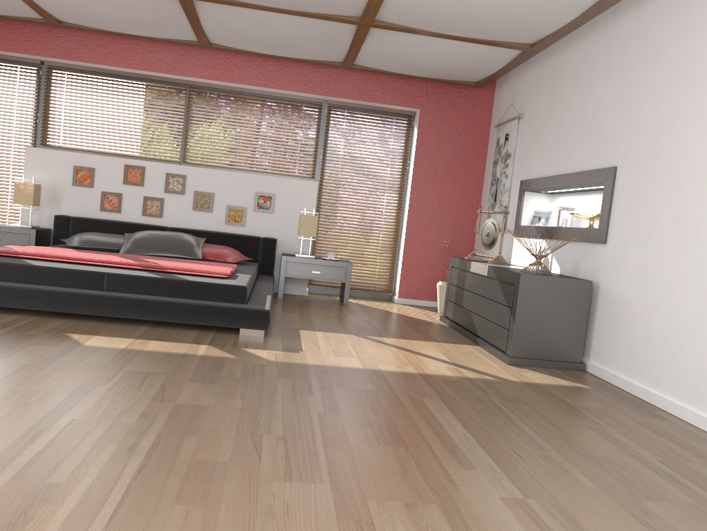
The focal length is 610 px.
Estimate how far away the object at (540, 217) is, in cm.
539.2
